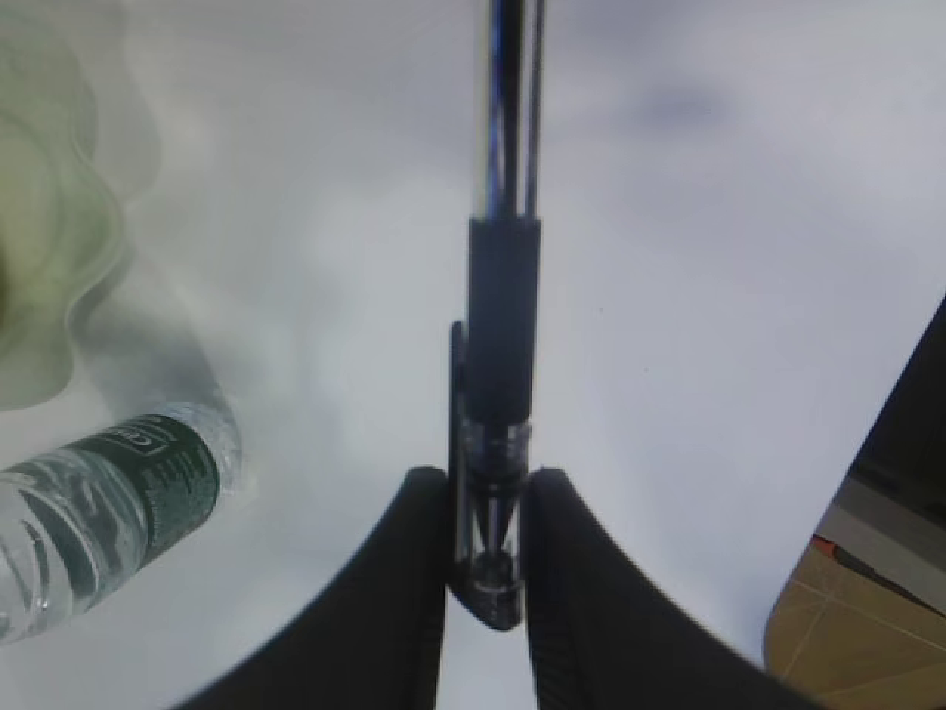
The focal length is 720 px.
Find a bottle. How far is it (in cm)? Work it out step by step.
Position in the image: (96, 506)
Edge pixels: (80, 440), (134, 573)
Size in pixels = sqrt((134 - 80)^2 + (573 - 440)^2) = 144 px
Physical size: about 5.7 cm
Depth = focal length * physical size / size in pixels = 720 * 5.7 / 144 = 28.5 cm
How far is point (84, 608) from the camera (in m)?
0.27
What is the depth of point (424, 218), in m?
0.33
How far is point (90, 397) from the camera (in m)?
0.37
